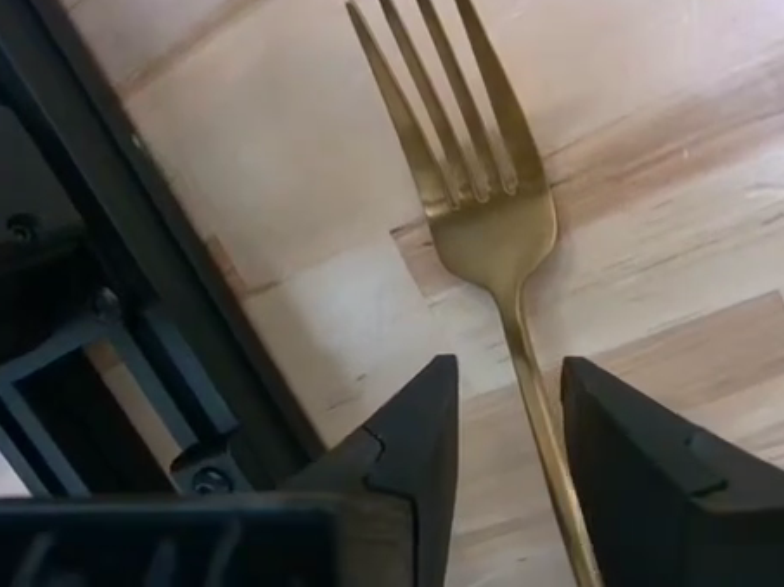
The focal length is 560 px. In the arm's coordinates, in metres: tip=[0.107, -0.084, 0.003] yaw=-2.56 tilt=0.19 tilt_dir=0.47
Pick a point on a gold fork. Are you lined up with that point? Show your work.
Gold fork: at (480, 170)
Going straight down, the gripper lands at: (519, 344)
Error right in the image: about -0.010 m
Error up in the image: about 0.038 m
Image right, in the arm's axes = (cos(yaw), sin(yaw)) = (cos(-2.56), sin(-2.56)) = (-0.836, -0.549)
Image up, in the arm's axes = (-sin(yaw), cos(yaw)) = (0.549, -0.836)
Move = error right * image right + error up * image up = -0.010 * (-0.836, -0.549) + 0.038 * (0.549, -0.836) = (0.029, -0.026) m
Goal = tip + move = (0.107, -0.084) + (0.029, -0.026) = (0.136, -0.110) m
Length of the move = sqrt(0.029^2 + (-0.026)^2) = 0.039 m
Lined up (within 0.02 m)? 0.039 >= 0.02, so no
